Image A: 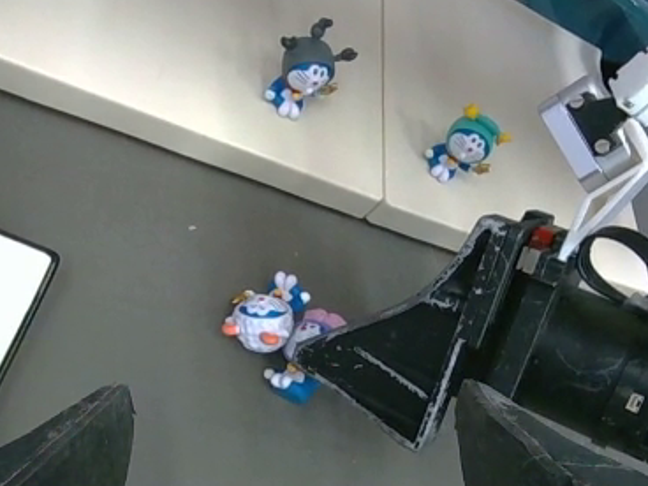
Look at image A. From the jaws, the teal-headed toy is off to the right as seen in the photo.
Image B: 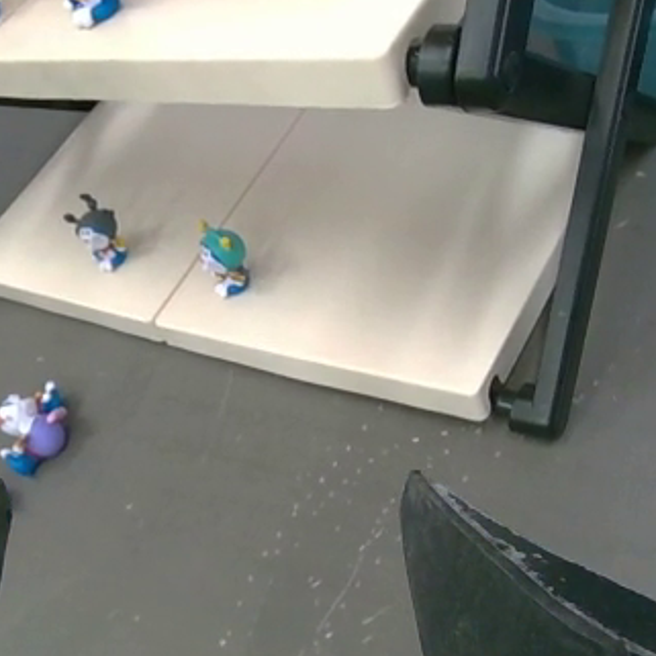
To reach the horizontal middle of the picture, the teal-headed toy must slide right.
